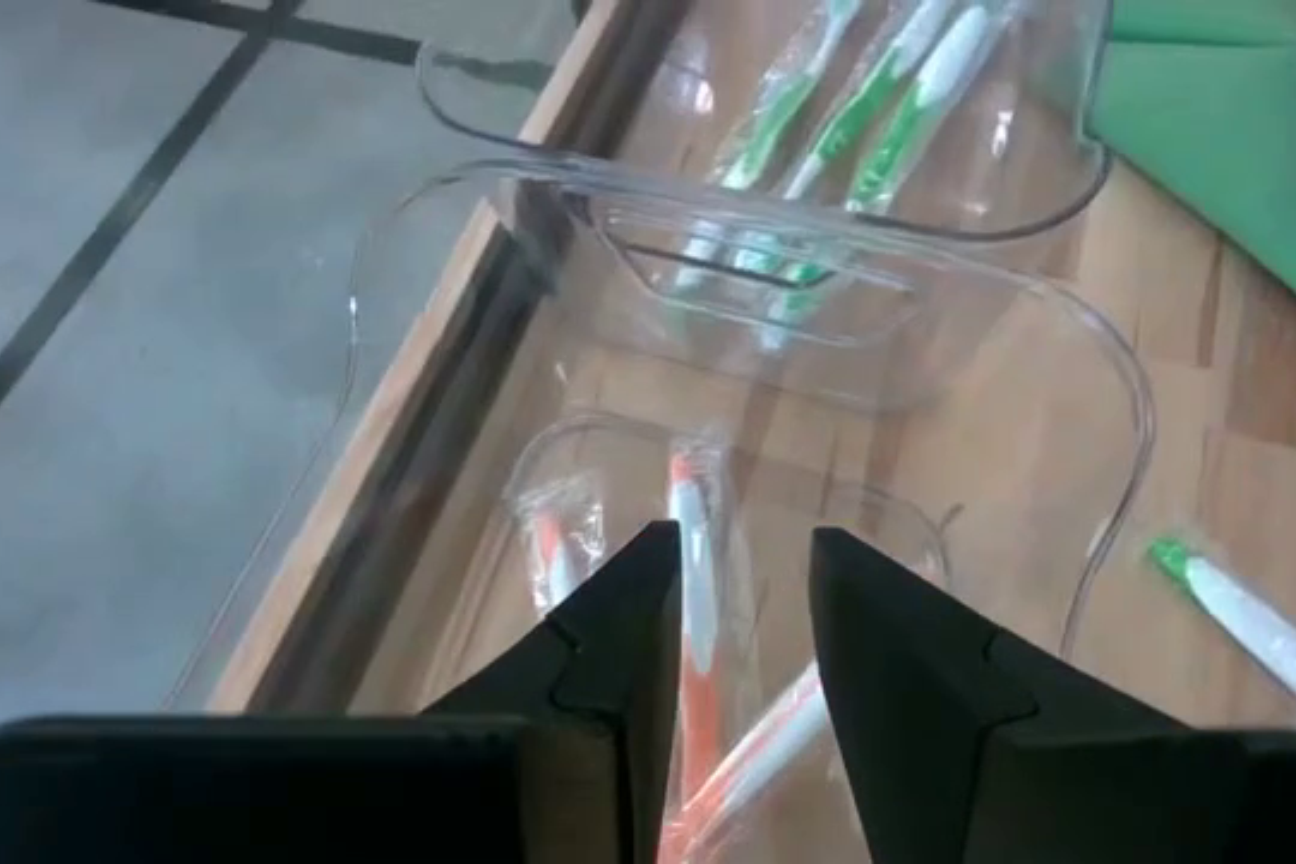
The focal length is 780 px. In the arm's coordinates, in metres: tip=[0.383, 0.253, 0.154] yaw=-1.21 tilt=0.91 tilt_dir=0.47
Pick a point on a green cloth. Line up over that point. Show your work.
Green cloth: at (1266, 106)
Where the gripper would land: (775, 731)
Error right in the image ≈ 0.182 m
Error up in the image ≈ 0.196 m
Image right, in the arm's axes = (cos(yaw), sin(yaw)) = (cos(-1.21), sin(-1.21)) = (0.353, -0.936)
Image up, in the arm's axes = (-sin(yaw), cos(yaw)) = (0.936, 0.353)
Move = error right × image right + error up × image up = 0.182 × (0.353, -0.936) + 0.196 × (0.936, 0.353) = (0.248, -0.101) m
New position = tip + move = (0.383, 0.253) + (0.248, -0.101) = (0.631, 0.152) m
Distance to move = √(0.248² + (-0.101)²) = 0.268 m
Lined up already (within 0.02 m)? 0.268 ≥ 0.02, so no
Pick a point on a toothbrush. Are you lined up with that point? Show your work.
Toothbrush: at (786, 92)
Where the gripper would land: (775, 731)
Error right in the image ≈ 0.020 m
Error up in the image ≈ 0.236 m
Image right, in the arm's axes = (cos(yaw), sin(yaw)) = (cos(-1.21), sin(-1.21)) = (0.353, -0.936)
Image up, in the arm's axes = (-sin(yaw), cos(yaw)) = (0.936, 0.353)
Move = error right × image right + error up × image up = 0.020 × (0.353, -0.936) + 0.236 × (0.936, 0.353) = (0.228, 0.065) m
New position = tip + move = (0.383, 0.253) + (0.228, 0.065) = (0.611, 0.318) m
Distance to move = √(0.228² + 0.065²) = 0.237 m
Lined up (within 0.02 m)? 0.237 ≥ 0.02, so no
